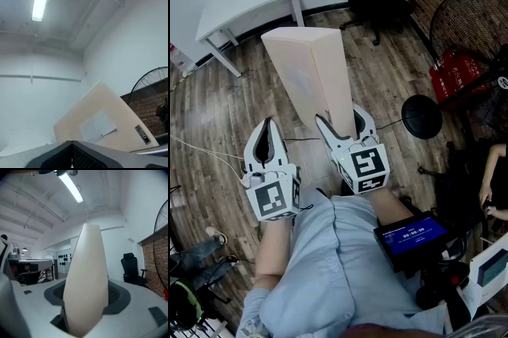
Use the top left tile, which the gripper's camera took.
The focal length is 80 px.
Point (x=53, y=49) has a depth from the camera of 2.17m.
The range from the camera to the pale rectangular label at pixel (x=97, y=124) is 0.17m.
The depth of point (x=6, y=38) is 1.60m.
For point (x=132, y=50) versus point (x=43, y=76), closer to the camera is point (x=132, y=50).
Point (x=84, y=133) sits 0.18m from the camera.
